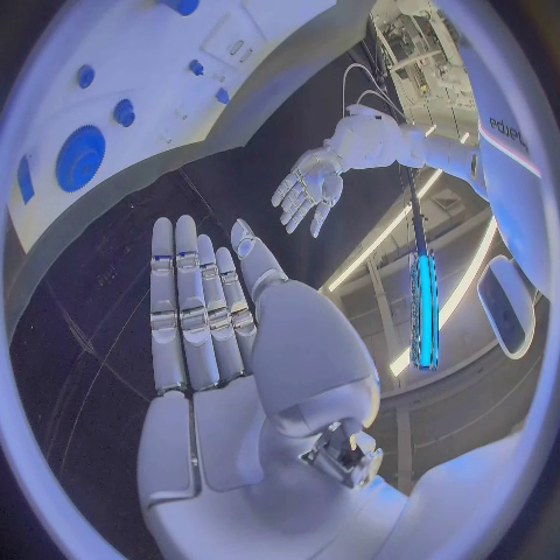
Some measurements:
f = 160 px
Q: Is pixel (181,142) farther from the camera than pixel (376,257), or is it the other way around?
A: Given pixel (181,142) and pixel (376,257), the farther one from the lens is pixel (376,257).
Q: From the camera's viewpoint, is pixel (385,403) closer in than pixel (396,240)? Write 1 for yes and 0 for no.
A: 1
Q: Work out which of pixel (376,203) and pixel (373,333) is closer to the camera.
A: Depth-wise, of pixel (376,203) and pixel (373,333), the nearer is pixel (376,203).
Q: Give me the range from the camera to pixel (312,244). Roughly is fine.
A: From the viewpoint of this photo, pixel (312,244) is 1.19 m away.
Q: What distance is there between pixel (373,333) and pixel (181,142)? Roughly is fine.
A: The distance from pixel (373,333) to pixel (181,142) is 3.19 m.
